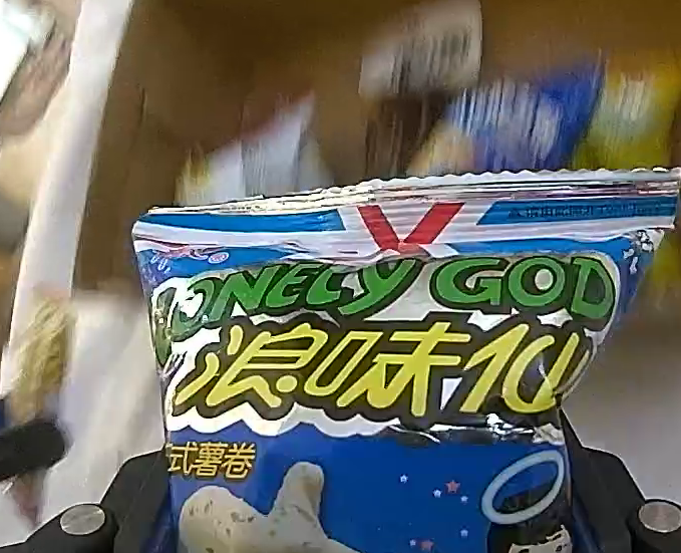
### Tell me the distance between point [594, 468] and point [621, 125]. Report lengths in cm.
Looks like 17.1 cm.

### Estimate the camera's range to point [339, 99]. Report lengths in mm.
Close to 337 mm.

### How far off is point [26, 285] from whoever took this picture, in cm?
Roughly 47.2 cm.

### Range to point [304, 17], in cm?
It's 33.3 cm away.

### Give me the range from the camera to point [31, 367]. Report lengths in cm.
It's roughly 22.0 cm from the lens.

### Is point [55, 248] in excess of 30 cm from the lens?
yes

